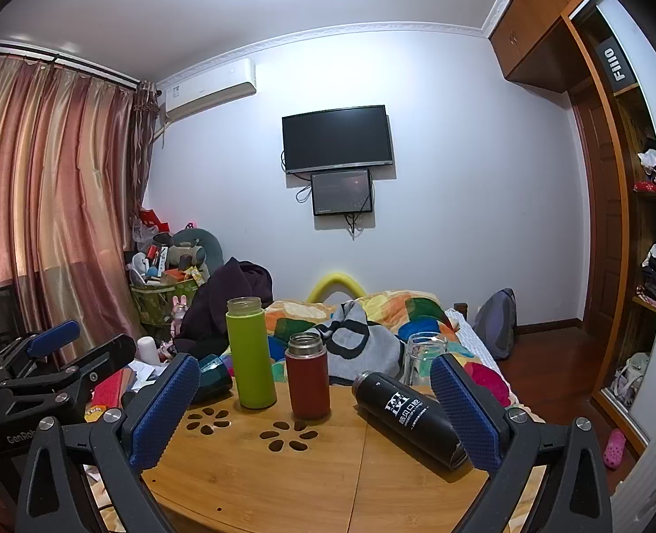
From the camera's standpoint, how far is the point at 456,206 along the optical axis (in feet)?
5.743

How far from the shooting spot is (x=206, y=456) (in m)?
0.270

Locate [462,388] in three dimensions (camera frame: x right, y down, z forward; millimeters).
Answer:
(49, 43, 83)

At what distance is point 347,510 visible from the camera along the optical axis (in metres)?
0.195

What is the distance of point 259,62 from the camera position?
1780 mm

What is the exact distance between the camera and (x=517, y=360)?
146.4cm

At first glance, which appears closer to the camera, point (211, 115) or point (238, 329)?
point (238, 329)

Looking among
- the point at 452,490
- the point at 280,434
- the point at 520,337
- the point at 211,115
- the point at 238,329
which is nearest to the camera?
the point at 452,490

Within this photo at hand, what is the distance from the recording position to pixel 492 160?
1.645 m

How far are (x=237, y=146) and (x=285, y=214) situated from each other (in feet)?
2.258

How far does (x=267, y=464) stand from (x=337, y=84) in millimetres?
2176

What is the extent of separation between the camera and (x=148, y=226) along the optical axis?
1951 mm

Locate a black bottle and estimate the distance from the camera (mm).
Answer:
(407, 418), 287 mm

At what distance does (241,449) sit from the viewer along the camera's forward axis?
29.5 cm

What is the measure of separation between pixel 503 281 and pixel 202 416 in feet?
6.803

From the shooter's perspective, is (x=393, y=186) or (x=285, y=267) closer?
(x=393, y=186)

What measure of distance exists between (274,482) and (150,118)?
2.815 m

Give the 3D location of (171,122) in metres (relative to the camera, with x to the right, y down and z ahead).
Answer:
(-1.414, -1.363, 1.989)
